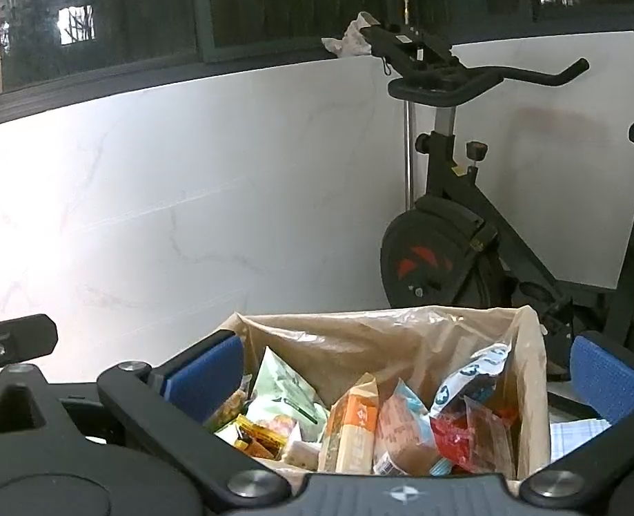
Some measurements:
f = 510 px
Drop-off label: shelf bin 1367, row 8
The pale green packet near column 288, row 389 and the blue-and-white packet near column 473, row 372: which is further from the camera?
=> The pale green packet.
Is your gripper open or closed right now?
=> It's open
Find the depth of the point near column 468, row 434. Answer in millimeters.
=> 340 millimeters.
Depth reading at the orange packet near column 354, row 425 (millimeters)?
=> 372 millimeters.
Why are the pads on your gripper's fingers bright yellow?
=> The pads on my gripper's fingers are blue, not yellow.
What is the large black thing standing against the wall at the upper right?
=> An exercise bike
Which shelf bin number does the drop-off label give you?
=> The label gives shelf bin 1367.
